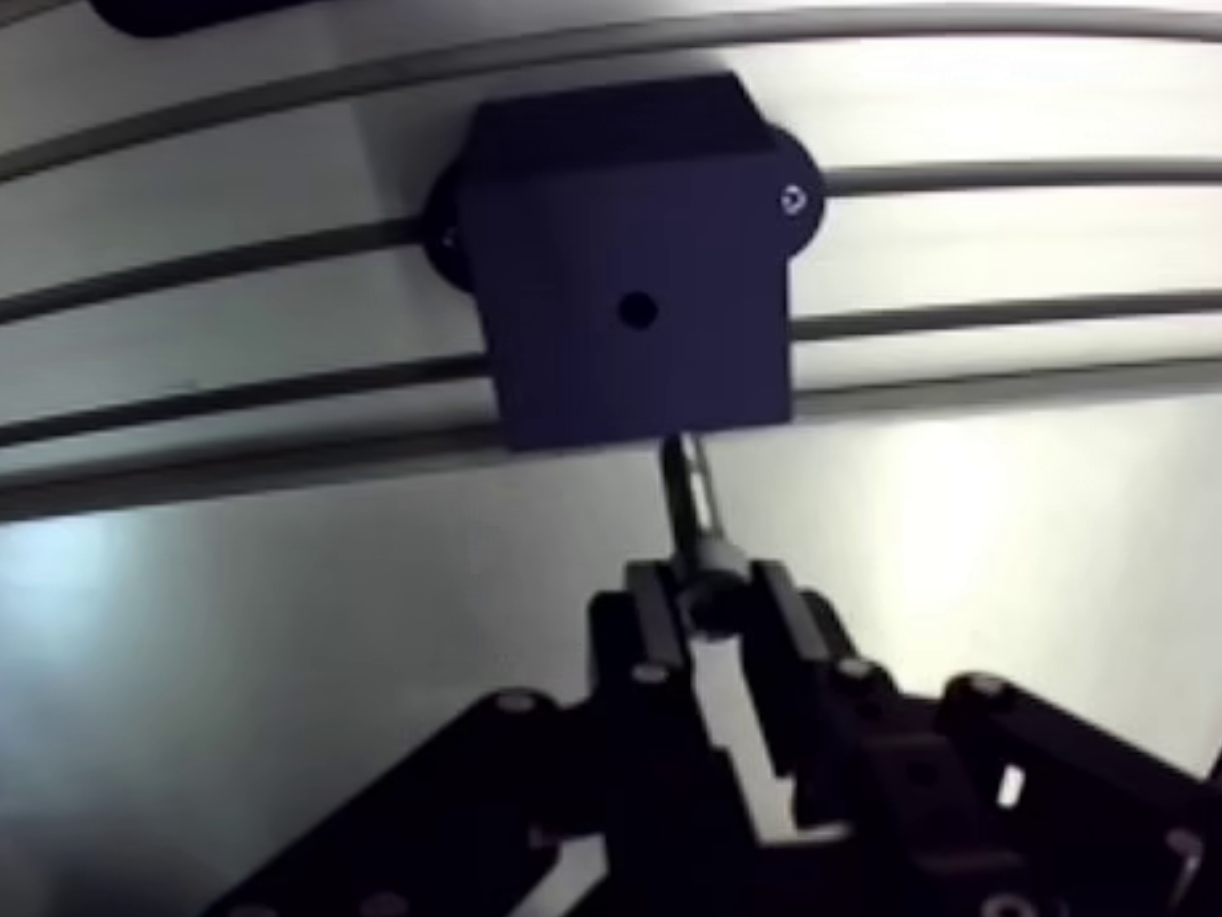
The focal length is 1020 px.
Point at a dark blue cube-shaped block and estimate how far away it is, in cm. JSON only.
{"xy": [601, 229], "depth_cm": 22.6}
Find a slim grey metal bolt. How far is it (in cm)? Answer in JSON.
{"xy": [686, 506], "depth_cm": 18.7}
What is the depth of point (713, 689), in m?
0.416
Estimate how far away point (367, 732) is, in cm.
44.0
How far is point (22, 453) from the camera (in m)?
0.358
